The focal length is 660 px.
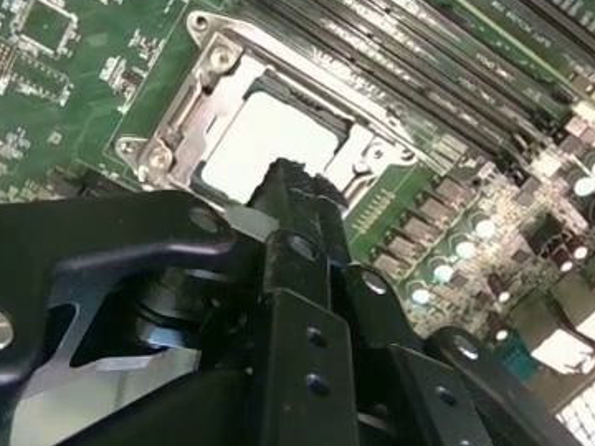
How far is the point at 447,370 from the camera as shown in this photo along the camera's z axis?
100 mm

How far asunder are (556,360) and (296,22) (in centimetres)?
17.7

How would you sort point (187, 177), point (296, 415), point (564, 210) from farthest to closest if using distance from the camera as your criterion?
1. point (564, 210)
2. point (187, 177)
3. point (296, 415)

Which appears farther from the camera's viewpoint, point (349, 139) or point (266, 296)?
point (349, 139)

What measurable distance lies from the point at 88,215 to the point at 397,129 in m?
0.177

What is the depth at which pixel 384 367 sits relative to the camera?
3.93 inches

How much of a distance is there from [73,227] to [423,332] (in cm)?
24.0

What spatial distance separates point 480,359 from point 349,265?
0.030 metres

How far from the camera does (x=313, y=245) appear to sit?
126mm

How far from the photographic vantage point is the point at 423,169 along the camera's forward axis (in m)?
0.265

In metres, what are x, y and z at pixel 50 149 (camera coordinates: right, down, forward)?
(-0.096, -0.029, 0.250)

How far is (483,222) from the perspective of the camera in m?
0.272

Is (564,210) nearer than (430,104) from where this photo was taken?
No

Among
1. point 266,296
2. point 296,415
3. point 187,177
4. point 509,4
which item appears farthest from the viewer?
point 187,177

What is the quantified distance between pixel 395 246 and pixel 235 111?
0.089 meters

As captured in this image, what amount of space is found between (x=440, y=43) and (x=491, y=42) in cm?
1.8

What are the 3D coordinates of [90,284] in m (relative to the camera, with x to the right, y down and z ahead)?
(-0.029, 0.009, 0.089)

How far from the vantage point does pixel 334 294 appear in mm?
123

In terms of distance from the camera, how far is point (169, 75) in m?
0.239

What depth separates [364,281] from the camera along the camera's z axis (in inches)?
4.95

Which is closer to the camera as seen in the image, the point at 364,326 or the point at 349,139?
the point at 364,326

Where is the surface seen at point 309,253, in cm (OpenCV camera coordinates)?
(0.2, 0.6, 12.3)

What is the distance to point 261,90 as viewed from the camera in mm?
238
